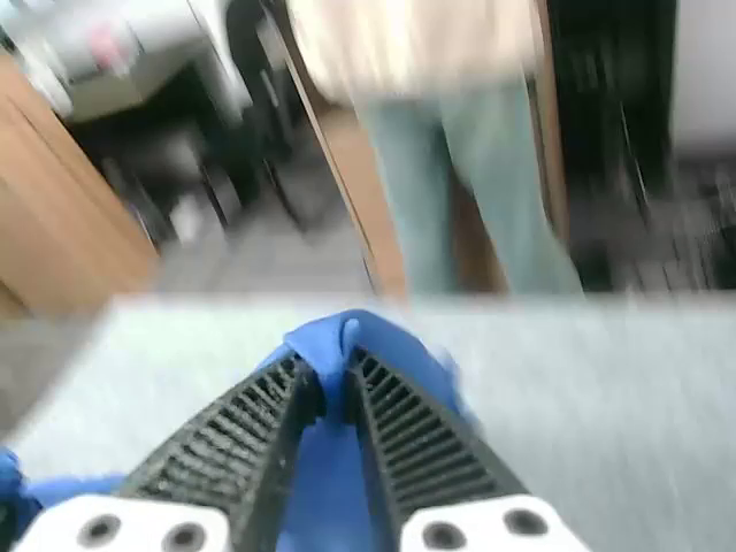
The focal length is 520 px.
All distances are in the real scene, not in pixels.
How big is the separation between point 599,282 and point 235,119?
143.5 cm

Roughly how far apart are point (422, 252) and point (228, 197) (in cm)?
140.8

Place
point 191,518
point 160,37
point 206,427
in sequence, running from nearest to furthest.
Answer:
point 191,518, point 206,427, point 160,37

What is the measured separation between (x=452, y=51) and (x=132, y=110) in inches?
60.98

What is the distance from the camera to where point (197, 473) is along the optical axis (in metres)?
0.086

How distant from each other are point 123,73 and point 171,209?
609 mm

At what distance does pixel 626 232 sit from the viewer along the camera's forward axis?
4.822 feet

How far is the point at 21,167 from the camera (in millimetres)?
1718

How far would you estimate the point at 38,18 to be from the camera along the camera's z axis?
74.58 inches

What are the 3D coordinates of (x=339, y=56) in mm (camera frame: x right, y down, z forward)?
(-37, -362, 886)

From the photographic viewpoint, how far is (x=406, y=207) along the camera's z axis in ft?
3.664

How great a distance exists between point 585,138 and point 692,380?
1.287m

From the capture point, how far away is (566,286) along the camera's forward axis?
3.761 feet

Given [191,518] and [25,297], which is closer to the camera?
[191,518]

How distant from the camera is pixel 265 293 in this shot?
6.263 feet

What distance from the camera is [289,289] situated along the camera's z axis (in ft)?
6.161

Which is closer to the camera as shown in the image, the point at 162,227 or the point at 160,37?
the point at 160,37

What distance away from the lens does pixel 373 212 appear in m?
1.310

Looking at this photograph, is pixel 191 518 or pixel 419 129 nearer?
pixel 191 518

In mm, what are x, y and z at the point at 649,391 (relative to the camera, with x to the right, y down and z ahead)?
(230, 97, 420)

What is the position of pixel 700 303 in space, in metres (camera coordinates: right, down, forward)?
(0.295, 0.028, 0.456)

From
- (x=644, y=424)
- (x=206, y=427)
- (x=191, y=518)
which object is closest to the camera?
(x=191, y=518)

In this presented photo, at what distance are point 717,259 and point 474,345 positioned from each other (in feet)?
3.610
